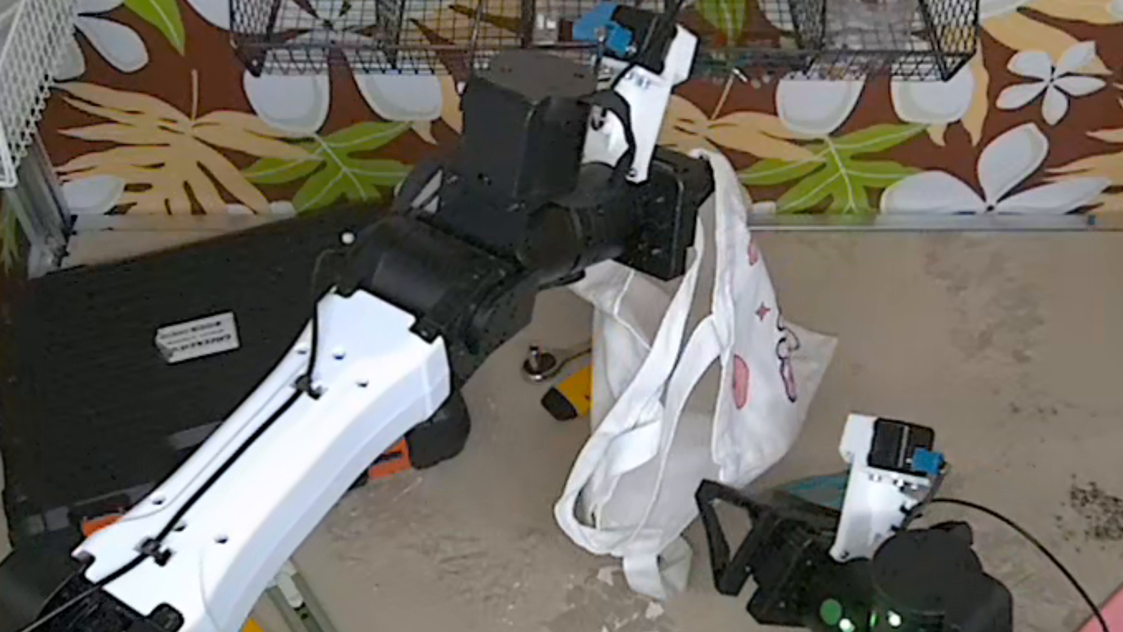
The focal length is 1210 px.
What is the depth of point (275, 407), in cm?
52.7
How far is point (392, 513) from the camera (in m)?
1.021
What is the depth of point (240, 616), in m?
0.507
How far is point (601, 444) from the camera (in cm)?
81.6
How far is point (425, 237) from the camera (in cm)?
60.1
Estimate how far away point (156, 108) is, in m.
1.163
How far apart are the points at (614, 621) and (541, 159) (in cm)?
47.7
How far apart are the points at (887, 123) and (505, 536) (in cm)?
55.1
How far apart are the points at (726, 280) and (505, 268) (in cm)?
24.1
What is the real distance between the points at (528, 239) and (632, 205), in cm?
8.1
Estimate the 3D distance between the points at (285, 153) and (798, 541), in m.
0.712
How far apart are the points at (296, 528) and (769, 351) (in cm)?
44.1
